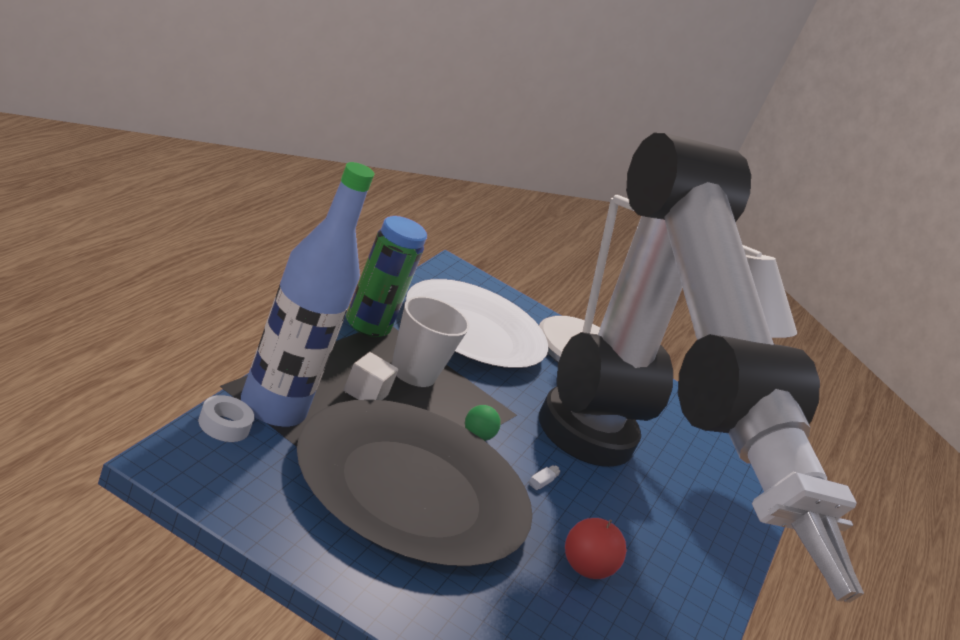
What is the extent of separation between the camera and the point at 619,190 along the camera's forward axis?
5.096 metres

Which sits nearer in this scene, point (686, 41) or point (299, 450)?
point (299, 450)

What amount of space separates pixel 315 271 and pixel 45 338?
184.6 centimetres

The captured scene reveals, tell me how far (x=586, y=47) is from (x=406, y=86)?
2.361 feet

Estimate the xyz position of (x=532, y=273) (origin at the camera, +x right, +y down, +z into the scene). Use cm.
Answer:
(17.9, -15.8, 423.1)

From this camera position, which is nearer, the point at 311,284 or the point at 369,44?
the point at 311,284

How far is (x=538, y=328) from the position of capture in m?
1.738

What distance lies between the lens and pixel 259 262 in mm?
3589

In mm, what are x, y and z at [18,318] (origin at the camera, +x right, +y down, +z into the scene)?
(-1088, -4, 2932)

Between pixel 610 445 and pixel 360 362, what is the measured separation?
32.4 cm

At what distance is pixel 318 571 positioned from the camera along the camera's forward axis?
1.185m

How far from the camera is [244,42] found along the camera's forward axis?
398.9cm

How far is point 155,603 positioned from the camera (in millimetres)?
2341

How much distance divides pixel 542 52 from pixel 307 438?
3.405 metres

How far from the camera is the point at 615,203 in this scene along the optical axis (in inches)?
67.08

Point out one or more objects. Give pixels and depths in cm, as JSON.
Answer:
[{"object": "plate", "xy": [414, 482], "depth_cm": 135.4}, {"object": "block", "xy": [370, 378], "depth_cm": 144.0}]

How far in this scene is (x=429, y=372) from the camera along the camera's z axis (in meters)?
1.521
